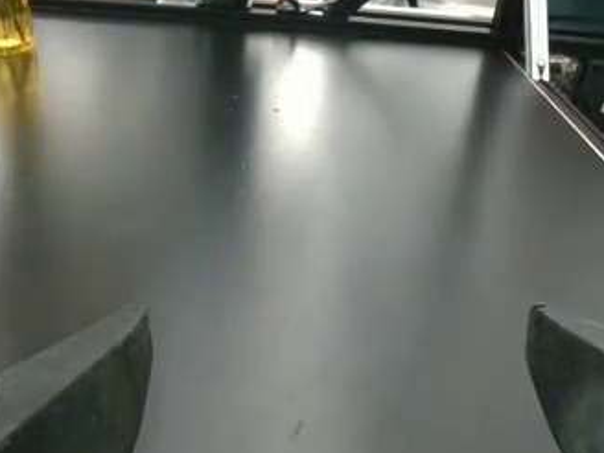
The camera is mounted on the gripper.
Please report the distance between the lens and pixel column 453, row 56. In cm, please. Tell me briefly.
I'd estimate 71.2 centimetres.
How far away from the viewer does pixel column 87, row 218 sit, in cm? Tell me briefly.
Depth: 37.0 centimetres.
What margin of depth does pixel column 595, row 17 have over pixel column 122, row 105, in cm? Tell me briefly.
33.5 centimetres, approximately.
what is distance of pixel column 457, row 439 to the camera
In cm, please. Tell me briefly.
That's 26.0 centimetres.
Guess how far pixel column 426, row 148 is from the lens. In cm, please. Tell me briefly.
Pixel column 426, row 148 sits about 49.9 centimetres away.
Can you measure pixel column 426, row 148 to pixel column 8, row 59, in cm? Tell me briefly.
approx 41.4 centimetres
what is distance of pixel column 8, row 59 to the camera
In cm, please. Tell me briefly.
Looks like 58.0 centimetres.
